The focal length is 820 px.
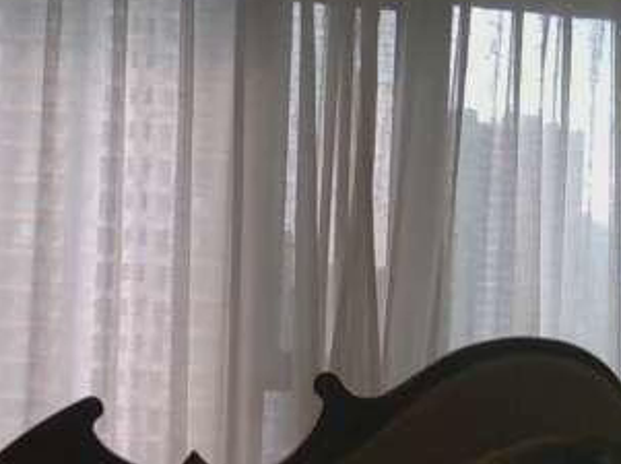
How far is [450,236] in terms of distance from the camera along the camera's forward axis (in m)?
2.67

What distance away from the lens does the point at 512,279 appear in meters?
2.71

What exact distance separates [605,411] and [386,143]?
3.528ft

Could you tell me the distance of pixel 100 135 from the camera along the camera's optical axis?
240.4 centimetres

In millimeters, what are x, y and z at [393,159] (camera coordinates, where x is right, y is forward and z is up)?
(246, 2654, 220)

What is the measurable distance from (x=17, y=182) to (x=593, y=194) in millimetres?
1824

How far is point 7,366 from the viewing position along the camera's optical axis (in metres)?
2.24

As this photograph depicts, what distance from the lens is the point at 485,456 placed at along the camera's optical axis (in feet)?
5.75

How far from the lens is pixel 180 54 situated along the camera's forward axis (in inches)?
98.39

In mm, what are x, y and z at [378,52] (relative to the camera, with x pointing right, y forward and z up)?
(198, 2681, 552)

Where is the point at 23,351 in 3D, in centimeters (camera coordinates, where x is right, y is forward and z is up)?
(-83.8, 225.9, -34.3)

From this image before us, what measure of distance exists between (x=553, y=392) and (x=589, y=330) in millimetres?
852

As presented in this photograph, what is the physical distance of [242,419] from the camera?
7.848 ft

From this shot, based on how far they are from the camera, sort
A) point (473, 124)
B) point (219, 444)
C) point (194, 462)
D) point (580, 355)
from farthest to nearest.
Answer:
point (473, 124), point (219, 444), point (580, 355), point (194, 462)

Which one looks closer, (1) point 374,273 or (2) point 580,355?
(2) point 580,355

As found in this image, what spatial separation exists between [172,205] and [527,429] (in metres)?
1.18

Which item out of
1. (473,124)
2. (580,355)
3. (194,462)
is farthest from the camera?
(473,124)

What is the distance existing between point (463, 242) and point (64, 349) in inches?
50.81

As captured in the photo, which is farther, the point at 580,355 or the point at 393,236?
the point at 393,236

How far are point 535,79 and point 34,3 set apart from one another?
159.3 centimetres

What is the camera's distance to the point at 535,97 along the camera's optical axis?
2.81m

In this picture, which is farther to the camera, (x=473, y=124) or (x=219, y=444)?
(x=473, y=124)

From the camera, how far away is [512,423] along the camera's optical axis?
1890 millimetres
